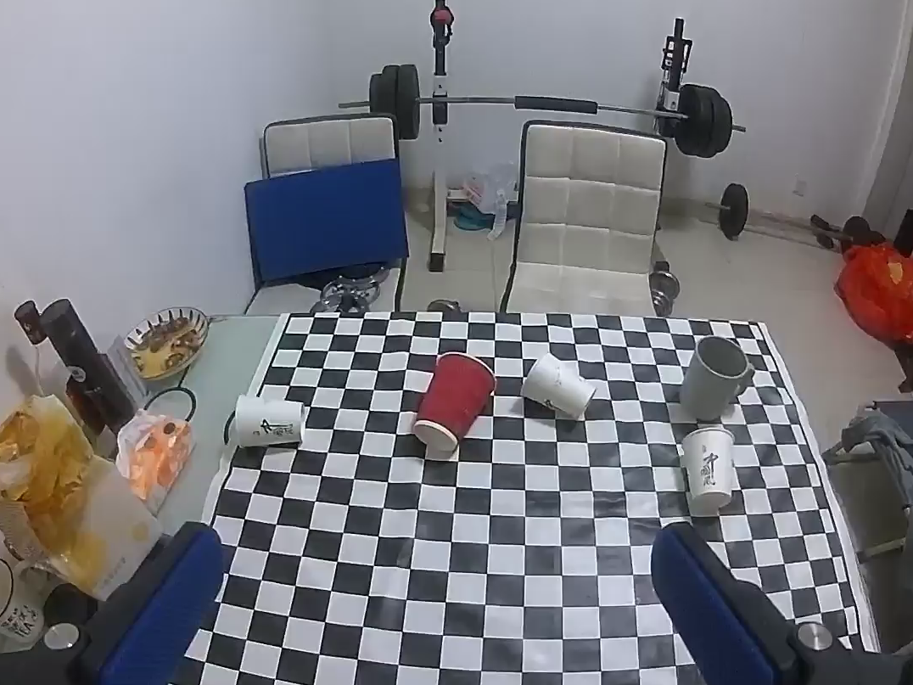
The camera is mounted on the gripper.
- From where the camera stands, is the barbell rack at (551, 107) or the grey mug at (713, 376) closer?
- the grey mug
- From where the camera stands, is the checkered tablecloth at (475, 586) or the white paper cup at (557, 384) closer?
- the checkered tablecloth
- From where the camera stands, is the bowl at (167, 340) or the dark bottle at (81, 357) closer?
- the dark bottle
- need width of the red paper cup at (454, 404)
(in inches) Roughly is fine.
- 3 in
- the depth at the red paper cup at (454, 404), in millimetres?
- 663 mm
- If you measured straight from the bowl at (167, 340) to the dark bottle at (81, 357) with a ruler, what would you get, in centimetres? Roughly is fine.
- 28 cm
